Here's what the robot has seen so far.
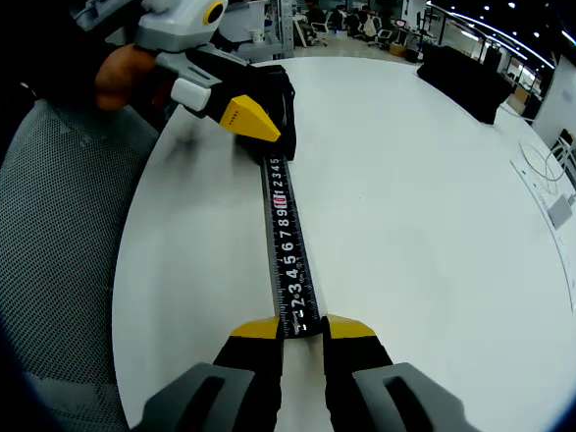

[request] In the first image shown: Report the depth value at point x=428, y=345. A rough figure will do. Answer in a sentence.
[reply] Point x=428, y=345 is at a depth of 10 centimetres.
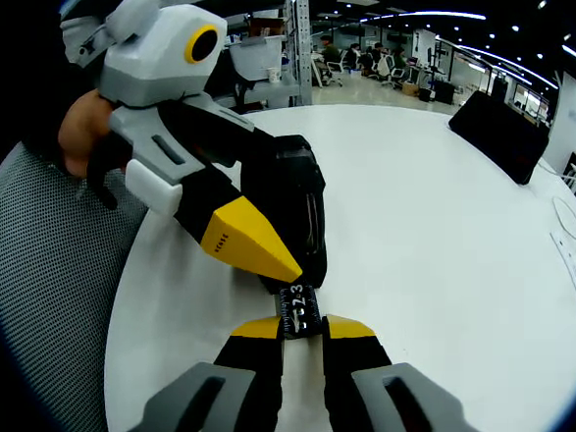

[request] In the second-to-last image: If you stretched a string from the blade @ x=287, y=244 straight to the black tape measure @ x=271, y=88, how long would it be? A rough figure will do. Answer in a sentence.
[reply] As the crow flies, the blade @ x=287, y=244 to the black tape measure @ x=271, y=88 is 13 centimetres.
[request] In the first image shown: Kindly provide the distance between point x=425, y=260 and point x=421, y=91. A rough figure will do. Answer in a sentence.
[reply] The real-world distance between point x=425, y=260 and point x=421, y=91 is approximately 38 centimetres.
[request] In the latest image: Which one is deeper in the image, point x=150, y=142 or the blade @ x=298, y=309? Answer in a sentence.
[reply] Ranking the blade @ x=298, y=309 and point x=150, y=142 by depth, the farther comes out as the blade @ x=298, y=309.
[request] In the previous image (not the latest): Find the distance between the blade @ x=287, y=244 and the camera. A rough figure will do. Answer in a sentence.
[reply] The depth of the blade @ x=287, y=244 is 14 centimetres.
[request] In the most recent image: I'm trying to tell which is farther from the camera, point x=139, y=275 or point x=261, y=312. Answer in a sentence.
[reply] Between point x=261, y=312 and point x=139, y=275, the one that lies farther from the camera is point x=139, y=275.
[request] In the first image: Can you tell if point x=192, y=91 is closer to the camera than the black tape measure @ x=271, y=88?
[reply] Yes.
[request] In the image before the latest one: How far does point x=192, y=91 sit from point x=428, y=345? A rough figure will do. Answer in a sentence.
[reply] A string stretched from point x=428, y=345 to point x=192, y=91 would measure 26 centimetres.
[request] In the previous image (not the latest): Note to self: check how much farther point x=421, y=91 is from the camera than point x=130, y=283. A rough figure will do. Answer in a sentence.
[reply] Seen from the camera, point x=421, y=91 lies further off than point x=130, y=283 by about 17 centimetres.
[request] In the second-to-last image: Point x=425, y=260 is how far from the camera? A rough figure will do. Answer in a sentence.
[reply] The distance between the lens and point x=425, y=260 is 14 centimetres.
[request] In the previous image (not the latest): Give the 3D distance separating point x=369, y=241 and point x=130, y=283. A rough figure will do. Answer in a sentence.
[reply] Point x=130, y=283 lies at a distance from point x=369, y=241 of about 21 centimetres.
